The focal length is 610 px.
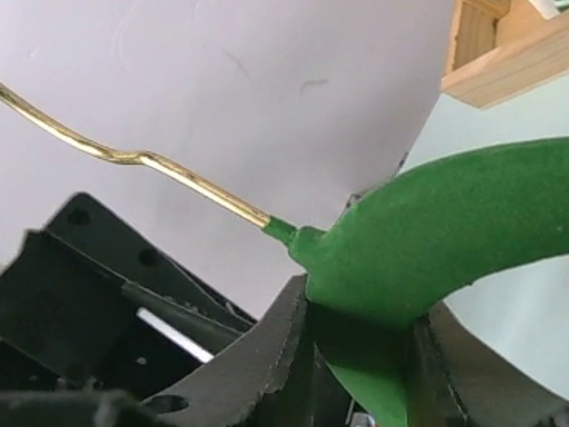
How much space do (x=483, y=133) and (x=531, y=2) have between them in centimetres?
12.9

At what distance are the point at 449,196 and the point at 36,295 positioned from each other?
0.622 ft

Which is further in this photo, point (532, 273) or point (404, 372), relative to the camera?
point (532, 273)

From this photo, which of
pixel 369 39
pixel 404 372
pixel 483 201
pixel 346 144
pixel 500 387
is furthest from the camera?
pixel 346 144

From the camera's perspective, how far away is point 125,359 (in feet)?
0.817

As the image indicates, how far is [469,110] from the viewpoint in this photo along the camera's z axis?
0.608m

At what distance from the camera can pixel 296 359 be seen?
9.6 centimetres

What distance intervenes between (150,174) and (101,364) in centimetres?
53.0

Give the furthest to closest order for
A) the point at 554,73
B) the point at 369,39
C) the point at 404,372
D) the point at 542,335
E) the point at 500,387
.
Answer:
1. the point at 369,39
2. the point at 554,73
3. the point at 542,335
4. the point at 404,372
5. the point at 500,387

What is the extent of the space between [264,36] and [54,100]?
0.239 meters

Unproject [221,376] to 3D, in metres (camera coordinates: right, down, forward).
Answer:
(-0.009, 0.023, 0.088)

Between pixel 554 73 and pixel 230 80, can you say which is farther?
pixel 230 80

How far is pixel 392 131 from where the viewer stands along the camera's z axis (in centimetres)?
77.7

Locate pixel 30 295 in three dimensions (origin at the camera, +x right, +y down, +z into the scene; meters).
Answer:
(-0.095, 0.031, 0.243)

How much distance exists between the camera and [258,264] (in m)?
0.856

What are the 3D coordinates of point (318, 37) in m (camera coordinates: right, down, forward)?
(0.040, -0.203, 0.699)

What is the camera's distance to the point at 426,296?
11.5 centimetres

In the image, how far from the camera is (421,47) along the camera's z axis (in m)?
0.722

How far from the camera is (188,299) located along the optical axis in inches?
9.29

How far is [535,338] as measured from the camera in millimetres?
443

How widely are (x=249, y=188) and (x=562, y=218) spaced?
0.699m

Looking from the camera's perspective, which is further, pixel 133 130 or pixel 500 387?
pixel 133 130

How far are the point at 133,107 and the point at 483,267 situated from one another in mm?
650
